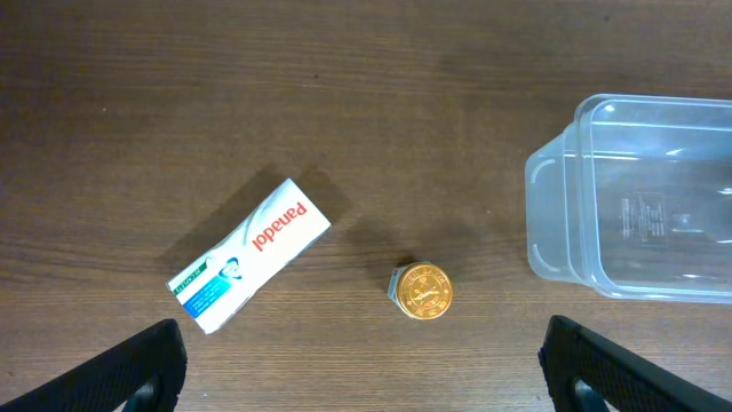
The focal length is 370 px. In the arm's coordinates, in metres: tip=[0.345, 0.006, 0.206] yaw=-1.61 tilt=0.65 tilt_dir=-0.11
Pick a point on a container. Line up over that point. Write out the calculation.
Container: at (629, 177)
Going straight down, the gripper lands at: (351, 297)
Error right in the picture ≈ 0.255 m
Error up in the picture ≈ 0.109 m
Picture right, in the arm's axes = (cos(yaw), sin(yaw)) = (cos(-1.61), sin(-1.61)) = (-0.039, -0.999)
Picture up, in the arm's axes = (-sin(yaw), cos(yaw)) = (0.999, -0.039)
Move = error right * picture right + error up * picture up = 0.255 * (-0.039, -0.999) + 0.109 * (0.999, -0.039) = (0.099, -0.259) m
Target = tip + move = (0.345, 0.006) + (0.099, -0.259) = (0.444, -0.253) m
Distance to move = sqrt(0.099^2 + (-0.259)^2) = 0.277 m
Already lined up (within 0.02 m)? 0.277 >= 0.02, so no
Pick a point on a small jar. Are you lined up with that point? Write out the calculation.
Small jar: at (420, 286)
Going straight down, the gripper lands at: (351, 297)
Error right in the picture ≈ 0.048 m
Error up in the picture ≈ 0.010 m
Picture right, in the arm's axes = (cos(yaw), sin(yaw)) = (cos(-1.61), sin(-1.61)) = (-0.039, -0.999)
Picture up, in the arm's axes = (-sin(yaw), cos(yaw)) = (0.999, -0.039)
Move = error right * picture right + error up * picture up = 0.048 * (-0.039, -0.999) + 0.010 * (0.999, -0.039) = (0.008, -0.048) m
Target = tip + move = (0.345, 0.006) + (0.008, -0.048) = (0.353, -0.042) m
Distance to move = sqrt(0.008^2 + (-0.048)^2) = 0.049 m
Lined up (within 0.02 m)? 0.049 >= 0.02, so no
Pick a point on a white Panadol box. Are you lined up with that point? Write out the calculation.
White Panadol box: at (217, 284)
Going straight down, the gripper lands at: (351, 297)
Error right in the picture ≈ -0.098 m
Error up in the picture ≈ 0.009 m
Picture right, in the arm's axes = (cos(yaw), sin(yaw)) = (cos(-1.61), sin(-1.61)) = (-0.039, -0.999)
Picture up, in the arm's axes = (-sin(yaw), cos(yaw)) = (0.999, -0.039)
Move = error right * picture right + error up * picture up = -0.098 * (-0.039, -0.999) + 0.009 * (0.999, -0.039) = (0.013, 0.098) m
Target = tip + move = (0.345, 0.006) + (0.013, 0.098) = (0.358, 0.104) m
Distance to move = sqrt(0.013^2 + 0.098^2) = 0.099 m
Lined up (within 0.02 m)? 0.099 >= 0.02, so no
